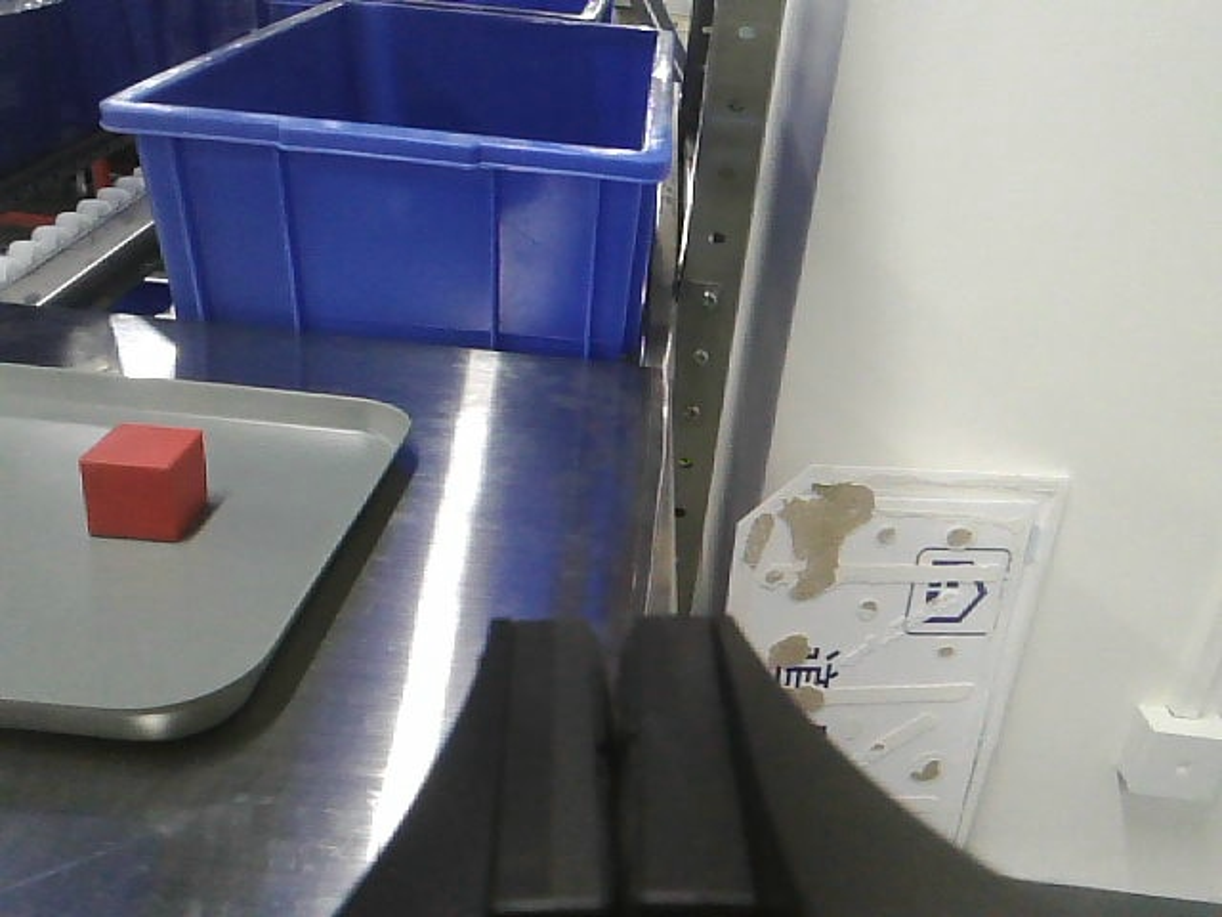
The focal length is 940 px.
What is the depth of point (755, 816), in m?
0.084
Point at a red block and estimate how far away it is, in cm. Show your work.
Pixel: (144, 484)
Edge pixels: (143, 425), (143, 539)
Apparent size = 539 - 425 = 114 px
Actual size ~ 4.7 cm
Distance from the camera = focal length * actual size / apparent size = 940 * 4.7 / 114 = 38.8 cm
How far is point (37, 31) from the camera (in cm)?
90.3
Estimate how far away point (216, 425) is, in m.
0.474
